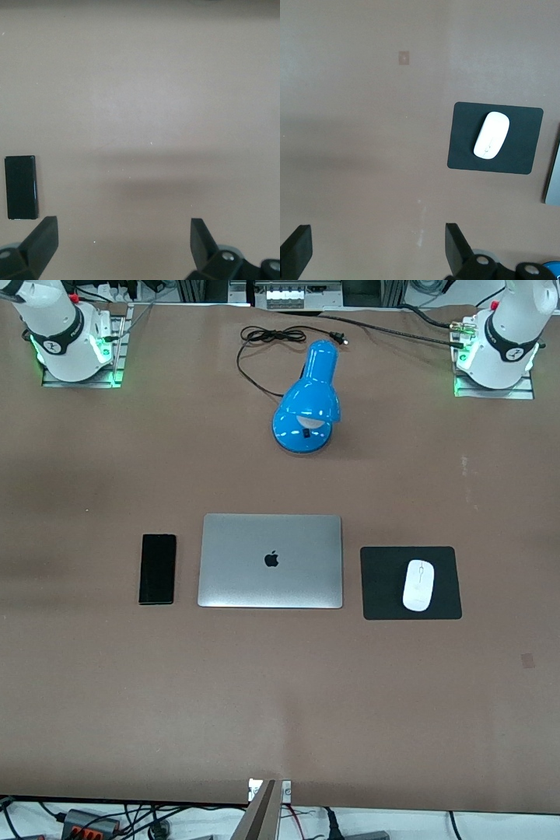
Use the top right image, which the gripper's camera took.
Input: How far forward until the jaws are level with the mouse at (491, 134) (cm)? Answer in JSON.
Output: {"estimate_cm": 35}
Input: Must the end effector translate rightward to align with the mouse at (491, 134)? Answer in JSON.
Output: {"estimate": true}
